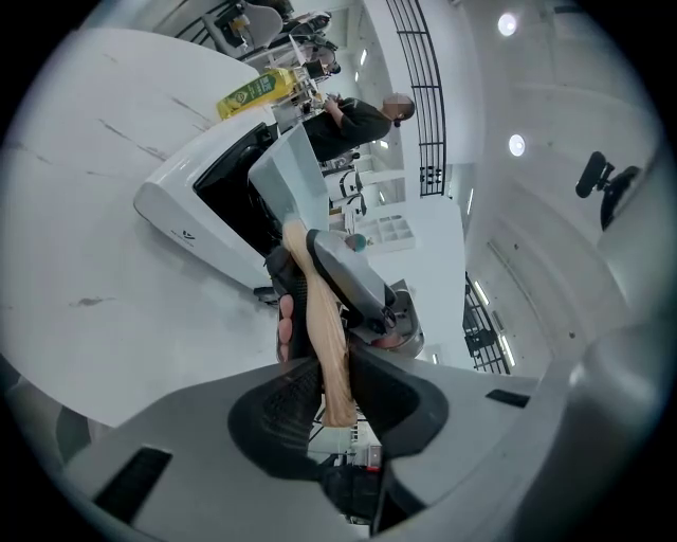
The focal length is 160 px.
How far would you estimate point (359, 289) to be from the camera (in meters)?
0.119

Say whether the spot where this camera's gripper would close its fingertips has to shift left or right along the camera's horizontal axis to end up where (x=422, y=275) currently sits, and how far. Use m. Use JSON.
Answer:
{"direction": "right", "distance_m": 1.470}

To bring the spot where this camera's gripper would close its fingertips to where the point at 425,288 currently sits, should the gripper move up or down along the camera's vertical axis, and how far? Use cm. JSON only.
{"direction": "down", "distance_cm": 25.1}

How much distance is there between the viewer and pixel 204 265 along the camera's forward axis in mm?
181

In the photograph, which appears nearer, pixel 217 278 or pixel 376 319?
pixel 376 319

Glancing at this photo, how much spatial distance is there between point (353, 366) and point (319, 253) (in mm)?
80

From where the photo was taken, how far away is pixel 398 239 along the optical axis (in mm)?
3015

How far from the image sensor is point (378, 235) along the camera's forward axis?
10.542 ft

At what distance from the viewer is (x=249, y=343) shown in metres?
0.237

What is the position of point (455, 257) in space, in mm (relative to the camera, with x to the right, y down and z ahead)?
(2216, -236, 2626)

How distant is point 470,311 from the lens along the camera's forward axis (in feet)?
11.221

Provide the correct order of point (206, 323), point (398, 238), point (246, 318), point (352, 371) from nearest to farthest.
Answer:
point (352, 371) → point (206, 323) → point (246, 318) → point (398, 238)

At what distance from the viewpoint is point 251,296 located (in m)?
0.264

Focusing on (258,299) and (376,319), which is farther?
(258,299)

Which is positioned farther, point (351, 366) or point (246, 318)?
point (246, 318)

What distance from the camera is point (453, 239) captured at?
112.49 inches

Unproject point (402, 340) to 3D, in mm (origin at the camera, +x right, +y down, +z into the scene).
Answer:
(69, 76, 157)

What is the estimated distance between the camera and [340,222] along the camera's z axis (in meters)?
3.167

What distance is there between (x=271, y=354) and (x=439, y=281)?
2868 millimetres

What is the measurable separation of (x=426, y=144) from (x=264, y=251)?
5057mm

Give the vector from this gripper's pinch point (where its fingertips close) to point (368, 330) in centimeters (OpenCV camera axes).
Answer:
(2.2, 0.5, 3.8)

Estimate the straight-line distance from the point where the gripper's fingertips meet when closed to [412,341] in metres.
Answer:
0.085

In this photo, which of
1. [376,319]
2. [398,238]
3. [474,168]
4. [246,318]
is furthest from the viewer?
[474,168]

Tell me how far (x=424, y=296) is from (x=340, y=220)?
214.7 centimetres

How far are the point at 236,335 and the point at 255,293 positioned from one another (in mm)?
73

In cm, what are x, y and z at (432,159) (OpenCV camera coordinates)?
(259.4, -307.0, 351.7)

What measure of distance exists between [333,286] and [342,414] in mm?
90
